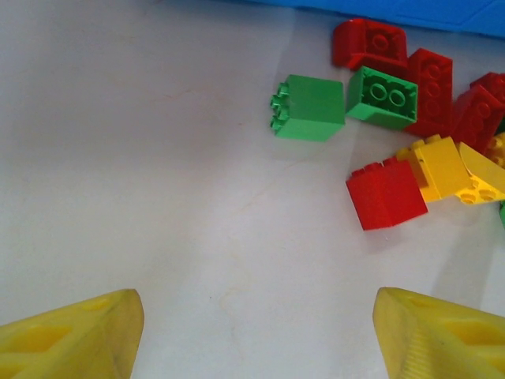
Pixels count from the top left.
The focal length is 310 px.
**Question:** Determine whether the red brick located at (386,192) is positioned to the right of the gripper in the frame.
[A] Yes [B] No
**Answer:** A

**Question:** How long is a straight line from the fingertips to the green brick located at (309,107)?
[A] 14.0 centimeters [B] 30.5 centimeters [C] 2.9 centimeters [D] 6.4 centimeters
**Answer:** A

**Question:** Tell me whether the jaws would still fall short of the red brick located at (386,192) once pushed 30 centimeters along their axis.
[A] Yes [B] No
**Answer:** B

